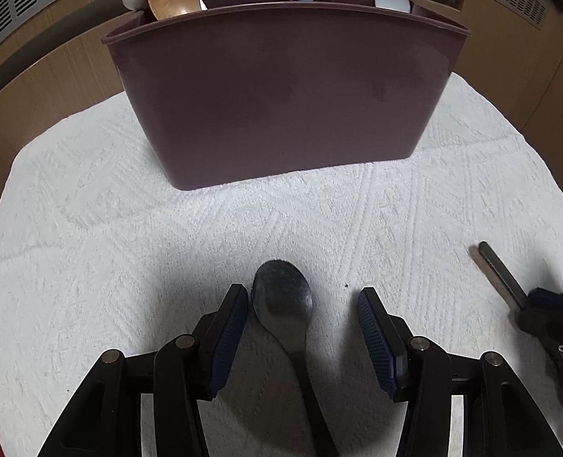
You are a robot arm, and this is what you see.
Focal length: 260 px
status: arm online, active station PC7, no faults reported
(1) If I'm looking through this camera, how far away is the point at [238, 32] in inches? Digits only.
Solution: 3.2
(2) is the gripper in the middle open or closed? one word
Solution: open
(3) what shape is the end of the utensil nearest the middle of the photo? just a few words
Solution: a rounded oval
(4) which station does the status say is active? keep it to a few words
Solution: station PC7
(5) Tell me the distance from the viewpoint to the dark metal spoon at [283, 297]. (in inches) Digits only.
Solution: 4.4
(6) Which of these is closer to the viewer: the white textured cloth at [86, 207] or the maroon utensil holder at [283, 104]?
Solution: maroon utensil holder
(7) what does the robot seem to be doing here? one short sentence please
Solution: it looks like it's about to pick up a spoon from the white cloth.
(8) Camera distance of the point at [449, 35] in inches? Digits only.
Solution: 3.4
